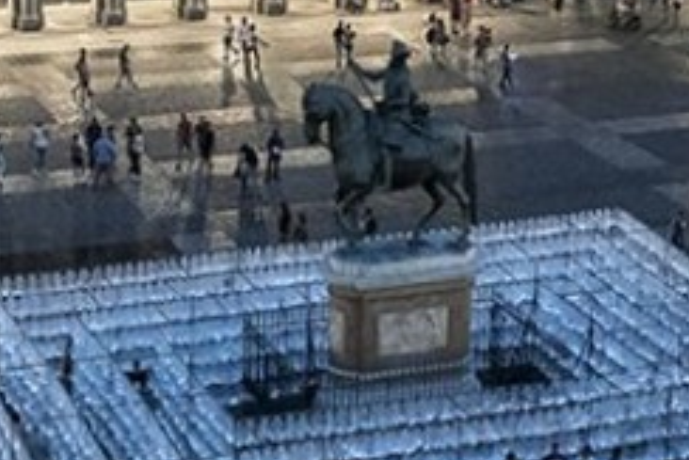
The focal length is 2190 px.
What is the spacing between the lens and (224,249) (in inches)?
1795

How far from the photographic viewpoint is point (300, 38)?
216 ft

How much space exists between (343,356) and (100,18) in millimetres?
32234

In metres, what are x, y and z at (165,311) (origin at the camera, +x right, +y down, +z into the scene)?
(-3.20, 1.46, 39.15)

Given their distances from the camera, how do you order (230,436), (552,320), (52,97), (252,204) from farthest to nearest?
(52,97), (252,204), (552,320), (230,436)

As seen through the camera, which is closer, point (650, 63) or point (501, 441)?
point (501, 441)

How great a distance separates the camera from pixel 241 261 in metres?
41.0

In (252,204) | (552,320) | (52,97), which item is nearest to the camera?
(552,320)

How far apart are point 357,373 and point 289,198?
13.2 meters

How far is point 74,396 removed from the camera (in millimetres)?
35841

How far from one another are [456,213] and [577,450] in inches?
569

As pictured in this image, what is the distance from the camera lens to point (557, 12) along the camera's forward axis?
230 ft

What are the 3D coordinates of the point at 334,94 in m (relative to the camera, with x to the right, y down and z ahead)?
(-0.16, -2.22, 35.70)

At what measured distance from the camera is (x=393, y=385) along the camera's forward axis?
36751mm

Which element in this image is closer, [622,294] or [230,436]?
[230,436]

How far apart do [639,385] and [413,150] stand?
5368mm

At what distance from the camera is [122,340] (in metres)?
38.3

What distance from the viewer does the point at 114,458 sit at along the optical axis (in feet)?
111

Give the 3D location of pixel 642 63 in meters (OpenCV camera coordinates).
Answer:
(8.66, -4.84, 63.49)

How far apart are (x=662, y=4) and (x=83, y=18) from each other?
61.4 ft

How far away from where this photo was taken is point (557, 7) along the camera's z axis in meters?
70.4

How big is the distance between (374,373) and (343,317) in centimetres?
109

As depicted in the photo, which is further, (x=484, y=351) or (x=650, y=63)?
(x=650, y=63)
